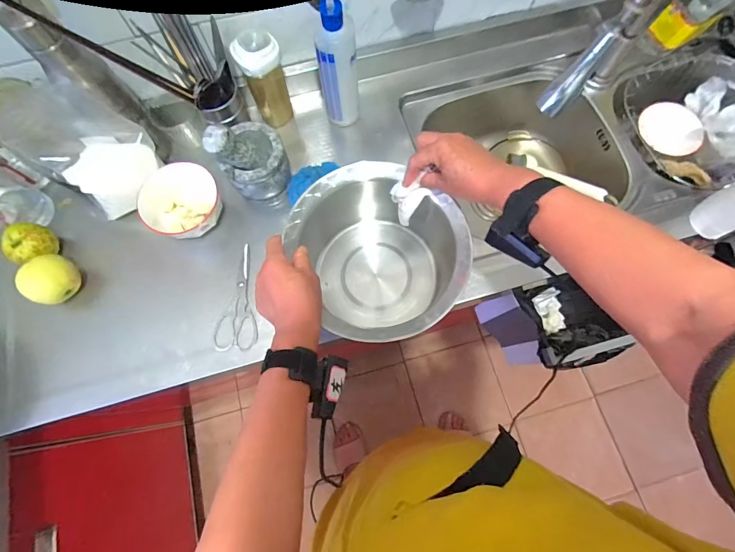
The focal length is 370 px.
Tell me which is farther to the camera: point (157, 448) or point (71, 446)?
point (157, 448)

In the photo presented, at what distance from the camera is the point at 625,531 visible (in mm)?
241

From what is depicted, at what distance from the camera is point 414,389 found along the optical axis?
1.250 m

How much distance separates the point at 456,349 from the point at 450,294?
87.6 centimetres

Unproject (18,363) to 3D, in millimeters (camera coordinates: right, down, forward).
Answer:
(-547, 138, 574)

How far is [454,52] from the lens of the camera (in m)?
0.838

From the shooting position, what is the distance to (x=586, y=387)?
1.237 m

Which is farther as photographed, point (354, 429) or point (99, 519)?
point (354, 429)

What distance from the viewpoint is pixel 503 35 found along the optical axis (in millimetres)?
790

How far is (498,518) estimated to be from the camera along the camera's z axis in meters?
0.270

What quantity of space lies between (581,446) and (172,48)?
144.8cm

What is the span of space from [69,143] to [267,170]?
1.006 feet

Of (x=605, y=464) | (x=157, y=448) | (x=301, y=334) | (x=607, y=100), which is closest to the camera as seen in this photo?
(x=301, y=334)

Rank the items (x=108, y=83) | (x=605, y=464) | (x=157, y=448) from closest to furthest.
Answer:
(x=108, y=83) < (x=157, y=448) < (x=605, y=464)

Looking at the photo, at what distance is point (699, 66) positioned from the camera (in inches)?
28.68

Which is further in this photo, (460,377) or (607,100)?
(460,377)

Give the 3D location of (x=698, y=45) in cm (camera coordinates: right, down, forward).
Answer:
(64.7, -45.0, 71.6)

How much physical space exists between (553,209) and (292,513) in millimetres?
352

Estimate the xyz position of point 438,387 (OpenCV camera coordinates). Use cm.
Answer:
(24.2, 38.3, 125.6)

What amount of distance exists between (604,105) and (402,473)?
0.747m

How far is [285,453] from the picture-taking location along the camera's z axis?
320mm

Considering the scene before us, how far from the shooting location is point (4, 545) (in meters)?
0.529

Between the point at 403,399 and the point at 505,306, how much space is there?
1.890ft
